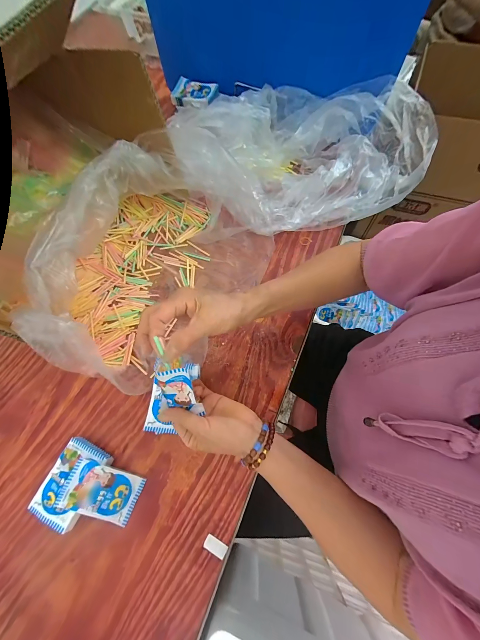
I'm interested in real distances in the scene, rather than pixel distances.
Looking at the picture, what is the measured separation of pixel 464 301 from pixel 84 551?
1.846ft

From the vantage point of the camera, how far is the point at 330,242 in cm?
53.2

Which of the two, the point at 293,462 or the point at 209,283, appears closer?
the point at 293,462

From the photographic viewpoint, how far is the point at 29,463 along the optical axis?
1.291 feet

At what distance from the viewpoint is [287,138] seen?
533 millimetres

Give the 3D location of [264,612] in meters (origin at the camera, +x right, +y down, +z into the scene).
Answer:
(0.036, 0.432, 0.360)

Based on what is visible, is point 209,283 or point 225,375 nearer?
point 225,375

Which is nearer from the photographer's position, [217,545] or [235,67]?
[217,545]

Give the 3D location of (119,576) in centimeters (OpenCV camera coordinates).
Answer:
(-16.9, 36.0, 34.1)

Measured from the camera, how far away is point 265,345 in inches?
17.29

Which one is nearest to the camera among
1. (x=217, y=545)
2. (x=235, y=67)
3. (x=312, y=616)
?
(x=217, y=545)

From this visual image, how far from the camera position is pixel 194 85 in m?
0.63

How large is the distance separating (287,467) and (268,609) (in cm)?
27.3

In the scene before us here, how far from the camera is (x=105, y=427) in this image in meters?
0.41

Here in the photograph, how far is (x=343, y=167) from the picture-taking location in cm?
46.4

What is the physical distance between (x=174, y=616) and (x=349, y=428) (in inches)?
13.29

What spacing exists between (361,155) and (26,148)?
66.0 cm

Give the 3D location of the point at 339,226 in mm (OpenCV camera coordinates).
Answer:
(205, -194, 502)

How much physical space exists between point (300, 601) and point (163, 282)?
2.024 feet

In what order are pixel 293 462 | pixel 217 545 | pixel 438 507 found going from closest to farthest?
1. pixel 438 507
2. pixel 293 462
3. pixel 217 545

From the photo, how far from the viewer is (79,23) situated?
0.72 metres

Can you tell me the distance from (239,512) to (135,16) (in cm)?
120.0

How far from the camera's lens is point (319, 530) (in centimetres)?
26.5
